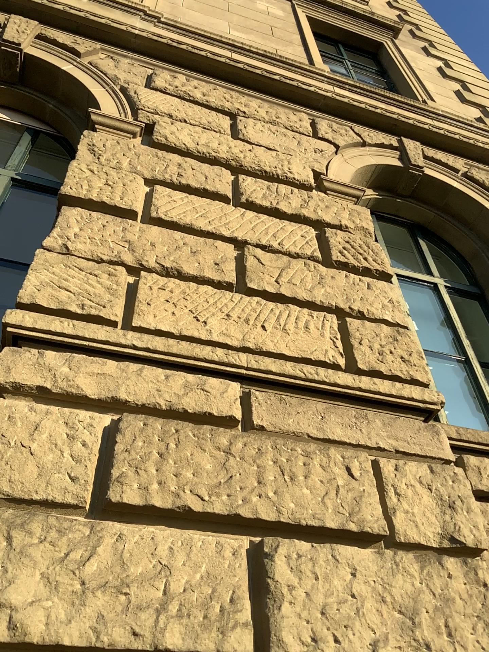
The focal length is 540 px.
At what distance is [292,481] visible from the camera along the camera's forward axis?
2.47 m

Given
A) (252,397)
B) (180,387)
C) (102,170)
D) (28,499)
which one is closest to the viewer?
(28,499)

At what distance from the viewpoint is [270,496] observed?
93.7 inches

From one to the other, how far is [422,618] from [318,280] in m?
2.12

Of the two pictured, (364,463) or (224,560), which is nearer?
(224,560)

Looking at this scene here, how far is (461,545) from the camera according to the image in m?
2.55

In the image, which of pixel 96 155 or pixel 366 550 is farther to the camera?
pixel 96 155

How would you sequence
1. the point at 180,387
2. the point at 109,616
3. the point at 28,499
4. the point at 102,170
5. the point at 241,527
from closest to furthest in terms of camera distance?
the point at 109,616 < the point at 28,499 < the point at 241,527 < the point at 180,387 < the point at 102,170

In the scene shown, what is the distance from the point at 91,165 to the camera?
382 centimetres

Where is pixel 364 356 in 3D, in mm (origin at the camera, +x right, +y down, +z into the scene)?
(729, 223, 3273)

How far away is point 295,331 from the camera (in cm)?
326

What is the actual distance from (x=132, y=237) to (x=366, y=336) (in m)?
1.61

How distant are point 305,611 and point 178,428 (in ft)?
3.00

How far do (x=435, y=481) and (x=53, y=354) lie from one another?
2.02 m

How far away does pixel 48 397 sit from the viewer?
2467 mm

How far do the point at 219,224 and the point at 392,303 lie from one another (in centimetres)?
133

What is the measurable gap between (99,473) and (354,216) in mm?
3068

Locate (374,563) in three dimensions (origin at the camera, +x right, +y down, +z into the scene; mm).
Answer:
(558, 1036, 2309)

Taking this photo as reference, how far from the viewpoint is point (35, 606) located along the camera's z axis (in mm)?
1791

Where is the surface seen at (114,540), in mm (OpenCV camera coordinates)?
(-485, 830, 2041)

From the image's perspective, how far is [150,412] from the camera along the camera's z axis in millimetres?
2502

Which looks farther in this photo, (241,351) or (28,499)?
(241,351)

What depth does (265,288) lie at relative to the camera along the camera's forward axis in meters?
3.46
